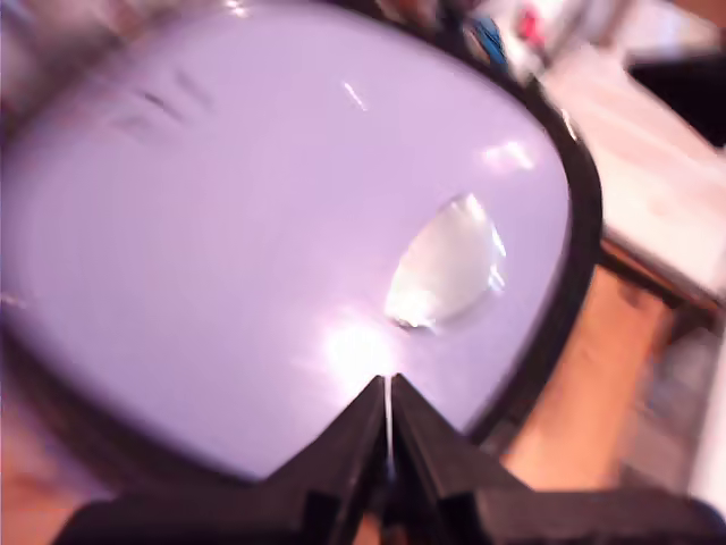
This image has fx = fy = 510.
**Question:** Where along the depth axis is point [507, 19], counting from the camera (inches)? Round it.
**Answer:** 44in

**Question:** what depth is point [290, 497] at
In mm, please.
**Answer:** 58mm

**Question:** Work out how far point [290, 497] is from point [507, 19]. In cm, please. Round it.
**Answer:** 124cm

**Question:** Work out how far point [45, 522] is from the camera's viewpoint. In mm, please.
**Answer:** 290mm

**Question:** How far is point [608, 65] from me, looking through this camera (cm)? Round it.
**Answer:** 95cm

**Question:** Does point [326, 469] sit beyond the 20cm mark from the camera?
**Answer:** No

